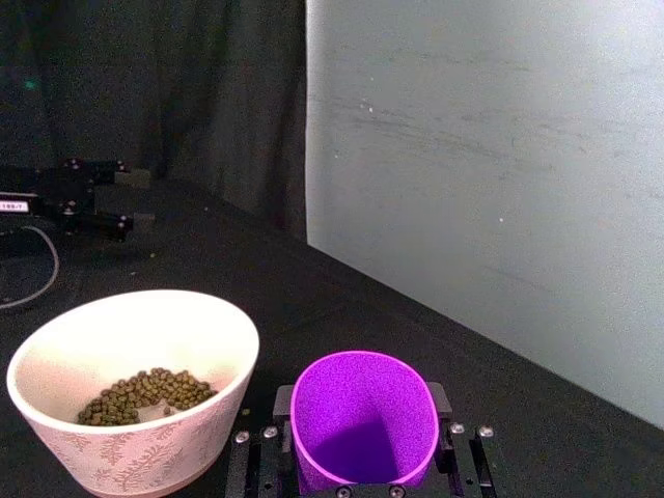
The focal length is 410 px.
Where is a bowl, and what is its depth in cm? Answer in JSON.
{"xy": [98, 344], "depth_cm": 27.2}
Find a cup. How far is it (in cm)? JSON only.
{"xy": [363, 409], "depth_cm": 16.4}
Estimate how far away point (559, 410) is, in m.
0.344
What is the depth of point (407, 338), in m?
0.416
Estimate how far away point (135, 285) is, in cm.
47.0
